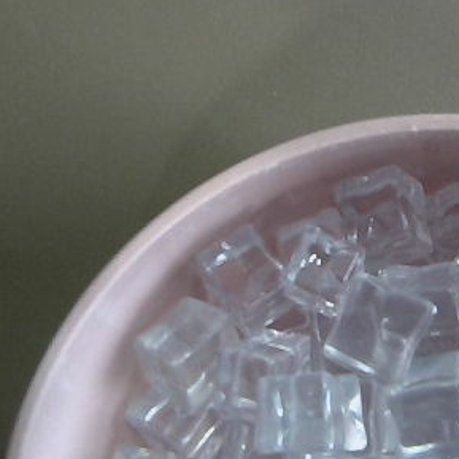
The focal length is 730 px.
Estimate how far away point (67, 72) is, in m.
0.255
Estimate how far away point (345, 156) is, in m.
0.182
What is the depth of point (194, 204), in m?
0.160
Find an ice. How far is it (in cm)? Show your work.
Pixel: (308, 412)
Endpoints: (258, 412), (361, 412)
Size in pixels = 361 − 258 = 103 px
Actual size ≈ 2.8 cm
Depth = focal length × actual size / size in pixels = 730 × 2.8 / 103 = 19.8 cm
